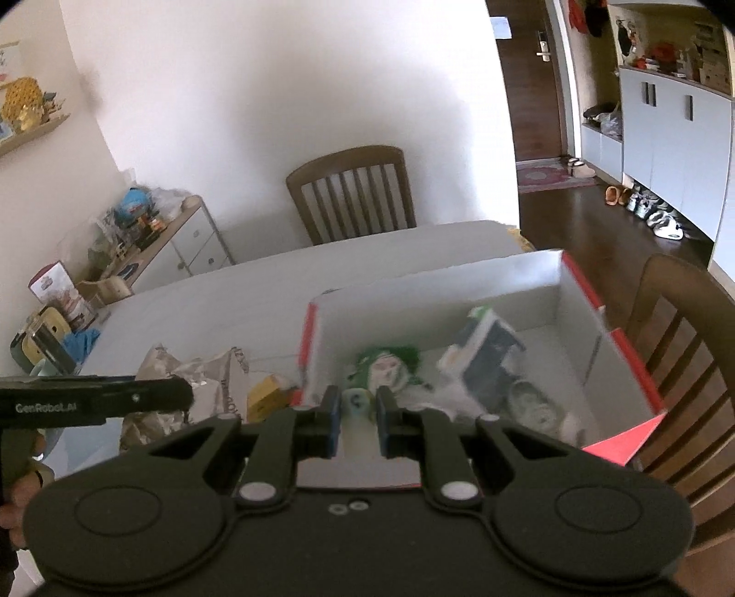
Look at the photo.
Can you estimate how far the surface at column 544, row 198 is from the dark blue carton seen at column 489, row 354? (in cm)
Approximately 214.8 cm

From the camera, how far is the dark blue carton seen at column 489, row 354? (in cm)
Approximately 31.7 cm

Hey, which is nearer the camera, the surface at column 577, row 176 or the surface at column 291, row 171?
The surface at column 291, row 171

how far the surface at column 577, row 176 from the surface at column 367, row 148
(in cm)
Approximately 191.4 cm

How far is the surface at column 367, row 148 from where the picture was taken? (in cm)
Approximately 108.7 cm

